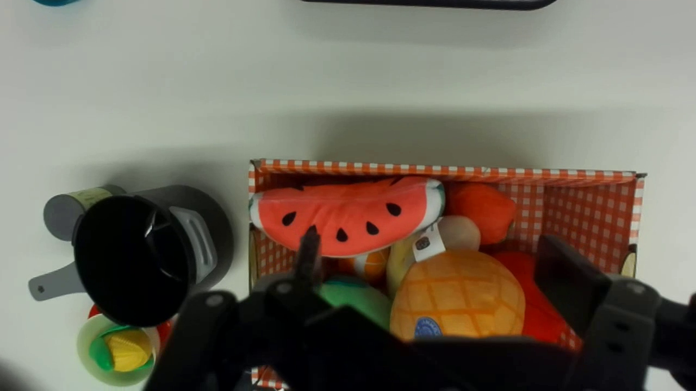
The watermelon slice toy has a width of 2.0 inches.
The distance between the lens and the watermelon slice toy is 10.8 inches.
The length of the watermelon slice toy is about 5.0 inches.
